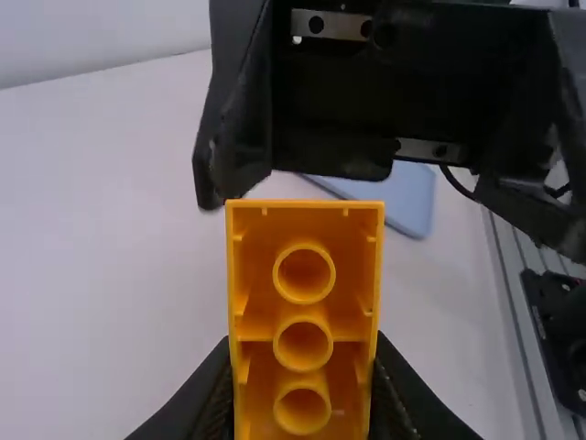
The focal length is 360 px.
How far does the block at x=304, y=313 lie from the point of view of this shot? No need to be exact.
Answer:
Roughly 8 centimeters.
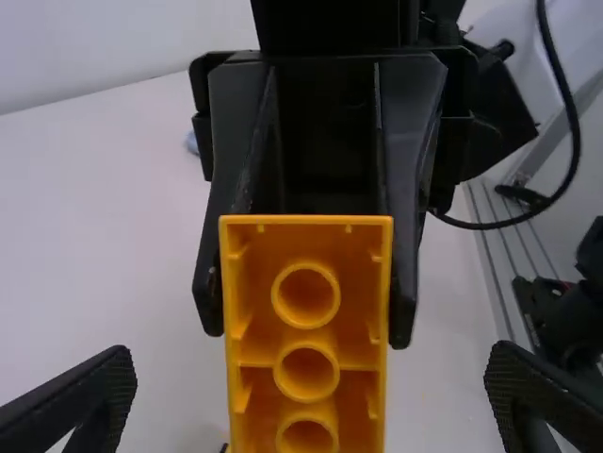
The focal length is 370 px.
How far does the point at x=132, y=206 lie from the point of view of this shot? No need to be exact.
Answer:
Roughly 40 centimeters.
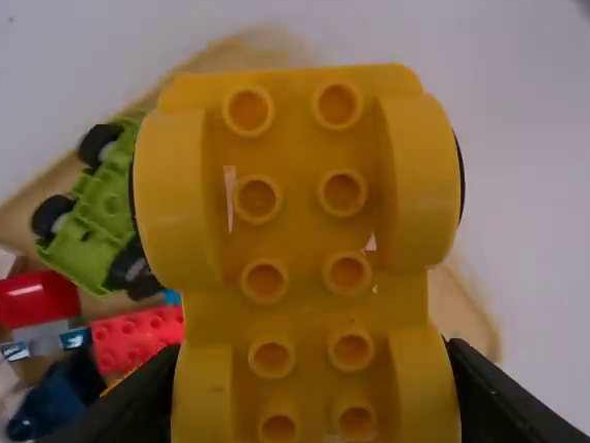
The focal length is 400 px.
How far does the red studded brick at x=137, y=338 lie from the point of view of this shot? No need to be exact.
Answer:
Roughly 24 centimeters.
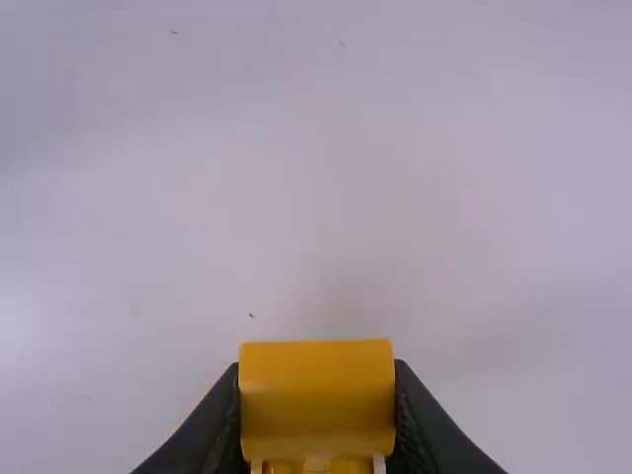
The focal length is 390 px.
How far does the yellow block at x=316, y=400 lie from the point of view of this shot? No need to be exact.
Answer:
Roughly 8 centimeters.
